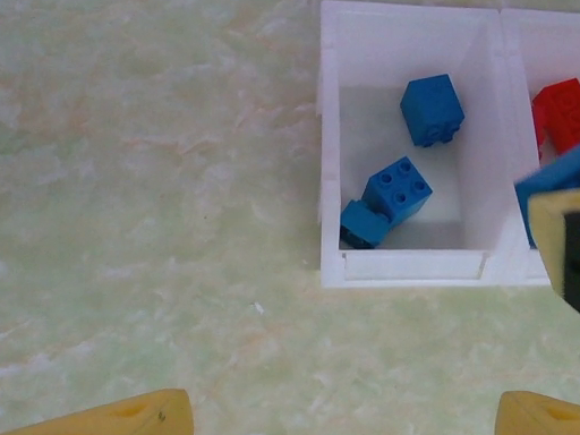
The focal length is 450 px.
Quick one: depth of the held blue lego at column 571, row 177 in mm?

175

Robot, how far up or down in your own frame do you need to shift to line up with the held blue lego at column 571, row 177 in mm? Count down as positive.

-10

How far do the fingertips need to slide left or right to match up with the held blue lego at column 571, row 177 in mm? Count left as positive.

-89

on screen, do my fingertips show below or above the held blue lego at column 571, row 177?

below

